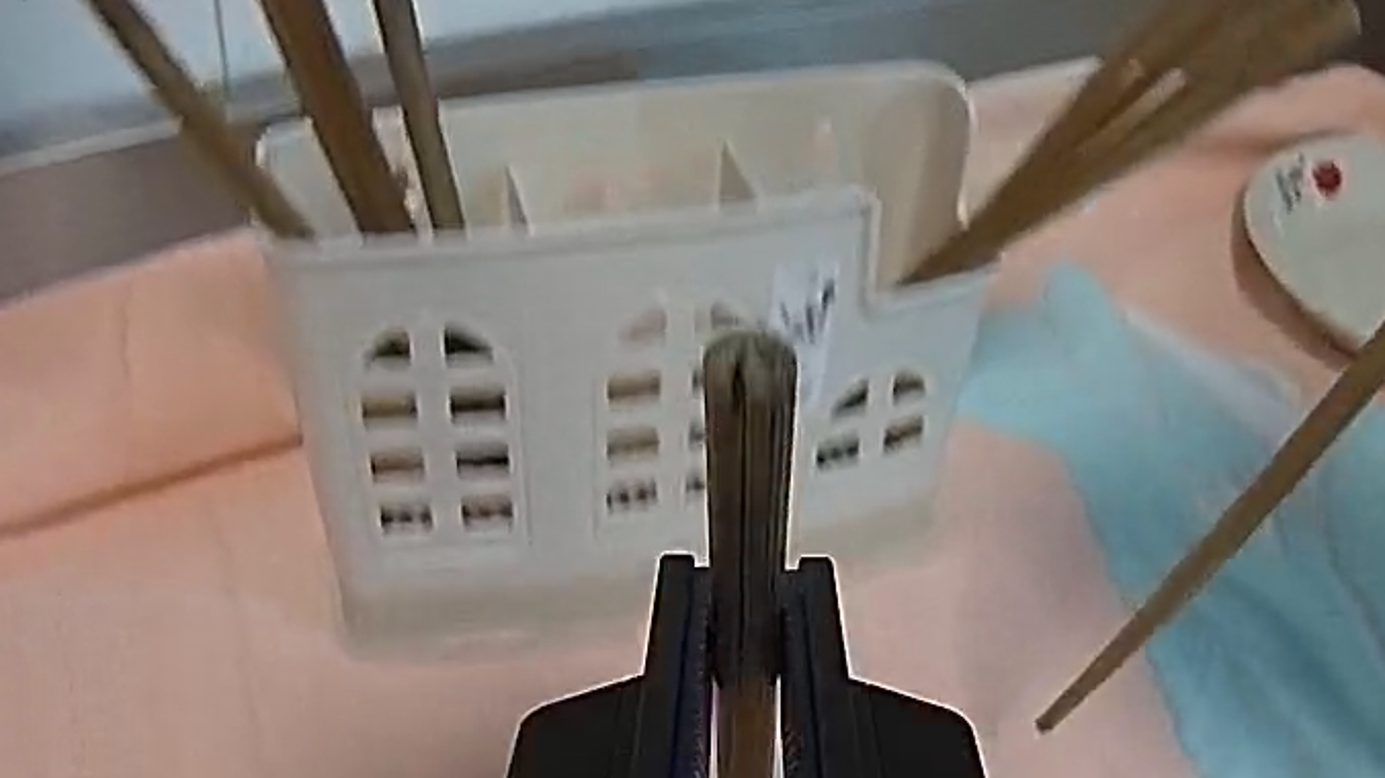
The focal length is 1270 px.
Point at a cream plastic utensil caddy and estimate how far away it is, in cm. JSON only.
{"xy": [502, 390], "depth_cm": 30.5}
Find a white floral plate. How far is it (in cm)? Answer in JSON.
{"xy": [1345, 215], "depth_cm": 56.9}
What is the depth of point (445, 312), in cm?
28.7
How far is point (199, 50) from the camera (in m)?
0.385
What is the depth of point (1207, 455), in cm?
44.6
